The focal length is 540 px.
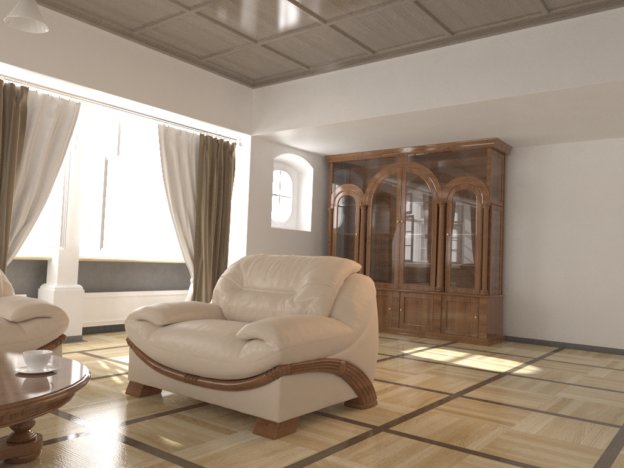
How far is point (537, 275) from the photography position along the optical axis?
20.4ft

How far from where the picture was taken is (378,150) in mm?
6898

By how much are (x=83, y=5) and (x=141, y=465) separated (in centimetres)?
381

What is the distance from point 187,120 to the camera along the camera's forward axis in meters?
5.75

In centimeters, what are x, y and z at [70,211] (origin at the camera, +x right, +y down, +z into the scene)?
(-231, -22, 516)

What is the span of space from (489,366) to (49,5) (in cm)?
478

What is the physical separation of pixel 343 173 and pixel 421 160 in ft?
3.77

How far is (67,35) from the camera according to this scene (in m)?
4.58

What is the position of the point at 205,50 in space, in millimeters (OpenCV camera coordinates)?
(-1059, -1819, 5351)

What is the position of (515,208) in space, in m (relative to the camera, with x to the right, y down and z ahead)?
(2.41, -0.31, 6.41)

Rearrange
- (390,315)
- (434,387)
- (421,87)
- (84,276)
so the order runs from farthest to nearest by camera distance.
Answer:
(390,315), (84,276), (421,87), (434,387)

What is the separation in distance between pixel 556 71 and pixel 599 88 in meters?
0.34

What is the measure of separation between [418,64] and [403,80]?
199 mm

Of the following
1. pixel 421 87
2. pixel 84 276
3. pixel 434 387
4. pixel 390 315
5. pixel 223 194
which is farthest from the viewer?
pixel 390 315

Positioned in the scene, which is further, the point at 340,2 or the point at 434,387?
the point at 340,2

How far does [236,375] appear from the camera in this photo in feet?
9.01

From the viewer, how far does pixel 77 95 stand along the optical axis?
4758 mm

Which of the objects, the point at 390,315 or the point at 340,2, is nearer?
the point at 340,2

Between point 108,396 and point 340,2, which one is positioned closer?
point 108,396

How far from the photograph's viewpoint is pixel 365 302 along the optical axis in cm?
326

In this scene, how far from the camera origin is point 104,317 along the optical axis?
5.72m

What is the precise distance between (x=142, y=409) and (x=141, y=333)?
1.45 feet

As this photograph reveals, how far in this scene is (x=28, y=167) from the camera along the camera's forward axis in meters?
4.55
